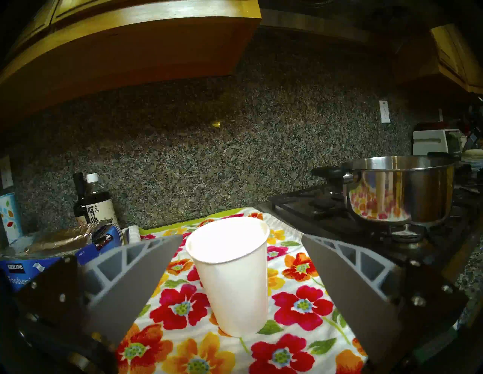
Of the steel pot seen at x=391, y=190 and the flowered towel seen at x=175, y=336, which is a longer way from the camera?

the steel pot

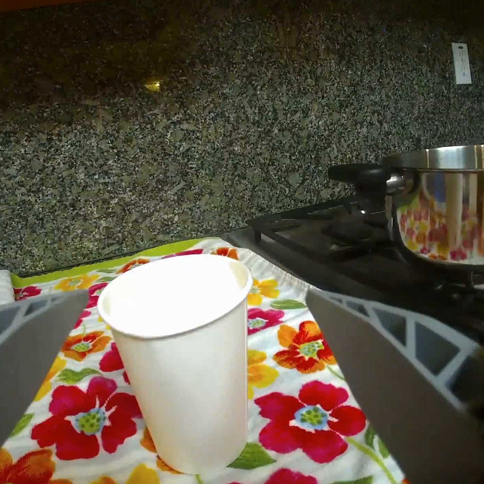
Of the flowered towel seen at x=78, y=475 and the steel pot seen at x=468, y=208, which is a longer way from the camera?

the steel pot

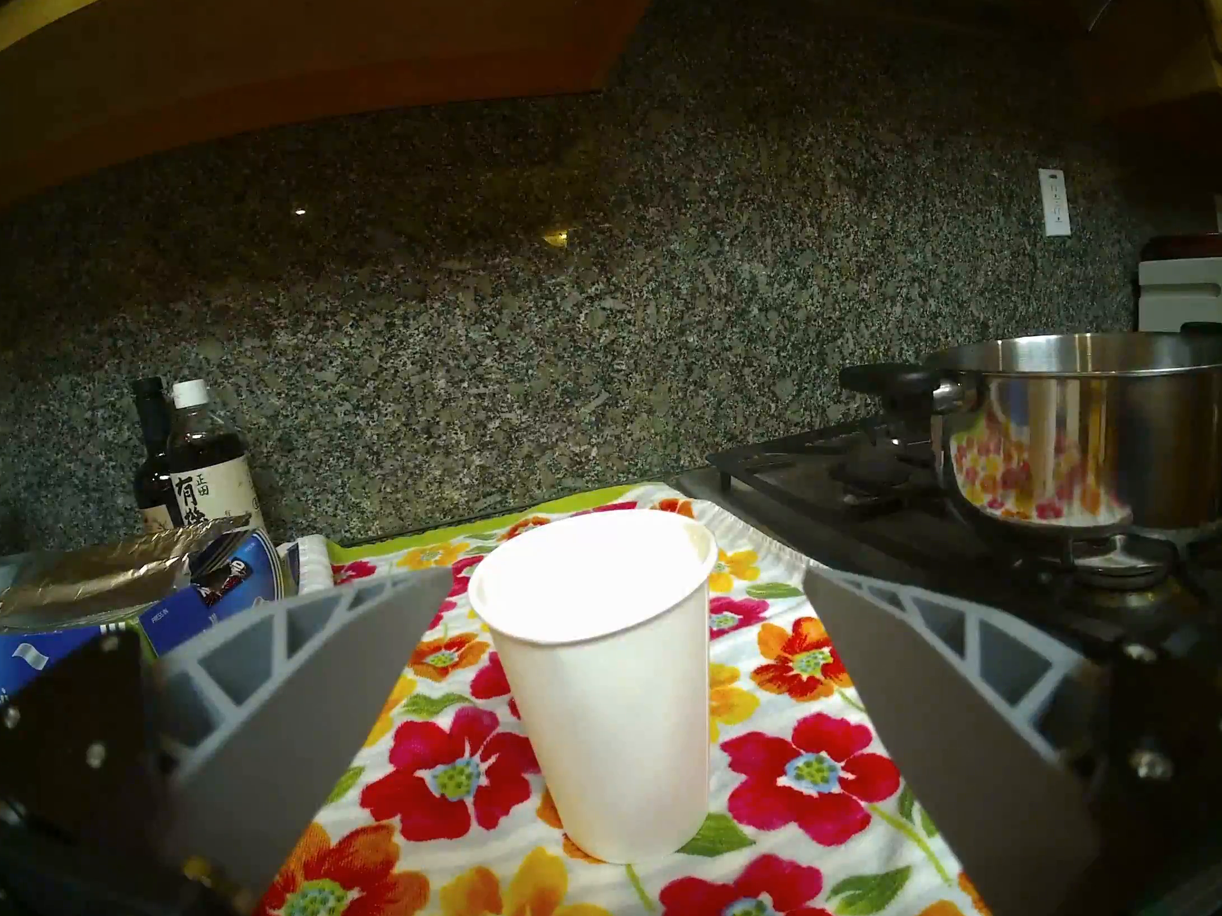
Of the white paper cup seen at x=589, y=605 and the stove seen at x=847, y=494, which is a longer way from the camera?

the stove

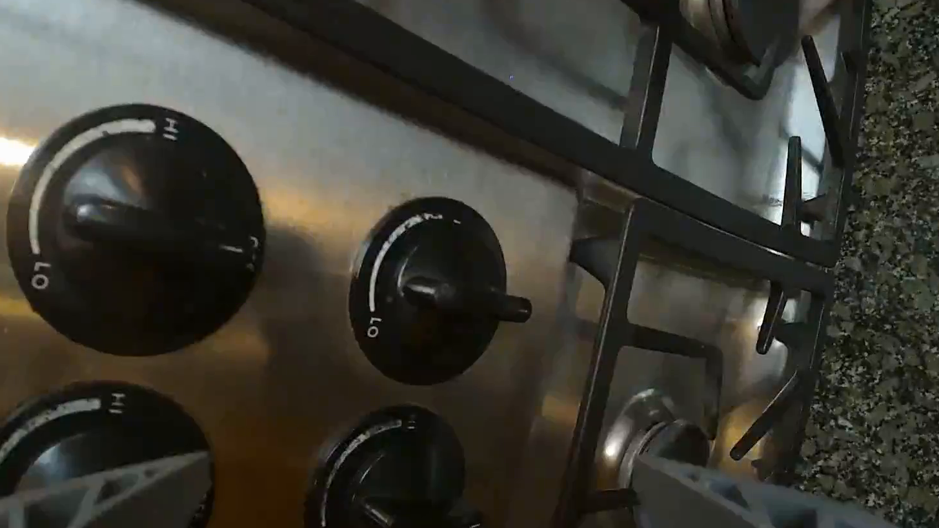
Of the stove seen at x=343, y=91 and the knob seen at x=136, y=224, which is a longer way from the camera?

the stove

